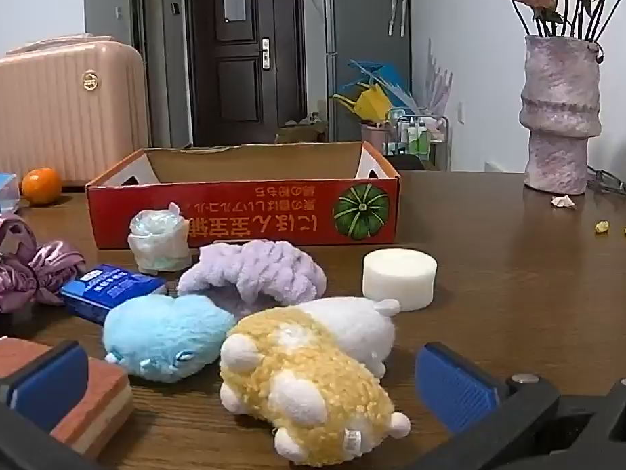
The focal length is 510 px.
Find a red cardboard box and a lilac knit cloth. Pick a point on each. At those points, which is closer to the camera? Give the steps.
Red cardboard box: at (307, 194), depth: about 50.0 cm
Lilac knit cloth: at (258, 275), depth: about 34.4 cm
Compare the depths: 34.4 < 50.0
Closer to the camera: lilac knit cloth
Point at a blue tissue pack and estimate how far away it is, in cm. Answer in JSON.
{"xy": [89, 296], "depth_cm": 37.6}
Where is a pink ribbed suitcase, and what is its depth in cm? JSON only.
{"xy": [62, 103], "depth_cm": 74.0}
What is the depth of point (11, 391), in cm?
9.3
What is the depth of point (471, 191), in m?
0.699
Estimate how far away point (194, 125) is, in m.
5.109
